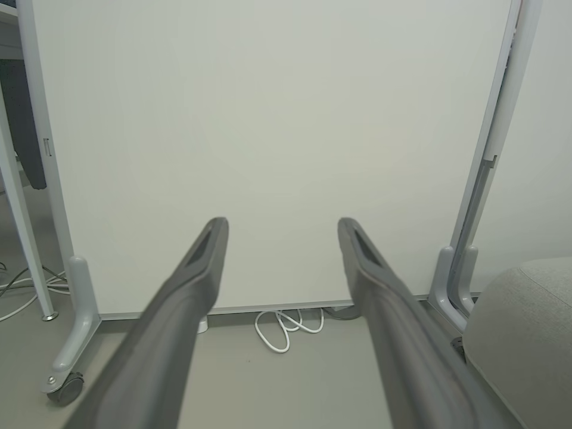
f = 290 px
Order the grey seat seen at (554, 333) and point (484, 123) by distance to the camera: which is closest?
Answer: The grey seat seen at (554, 333)
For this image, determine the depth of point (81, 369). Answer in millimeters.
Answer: Roughly 679 millimeters
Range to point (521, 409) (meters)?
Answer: Roughly 0.472 meters
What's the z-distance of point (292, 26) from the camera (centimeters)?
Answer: Roughly 55.4 centimeters
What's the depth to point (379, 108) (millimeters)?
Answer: Roughly 638 millimeters
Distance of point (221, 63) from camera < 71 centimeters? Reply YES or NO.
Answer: YES
